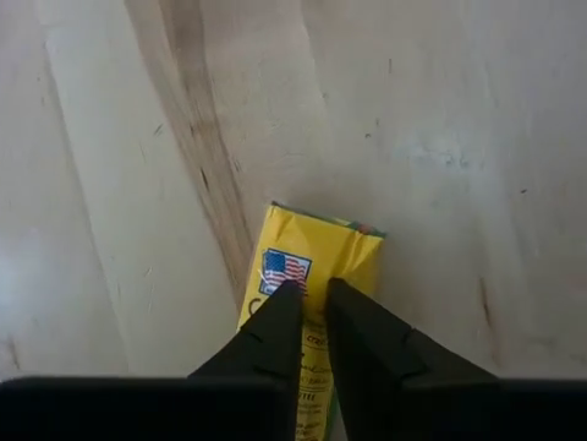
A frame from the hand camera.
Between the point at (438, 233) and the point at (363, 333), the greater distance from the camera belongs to the point at (438, 233).
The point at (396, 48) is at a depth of 4.4 in.
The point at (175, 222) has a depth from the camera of 4.8 in.
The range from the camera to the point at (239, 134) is 4.6 in.
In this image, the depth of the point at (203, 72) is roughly 4.6 in.
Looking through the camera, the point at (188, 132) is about 4.7 in away.
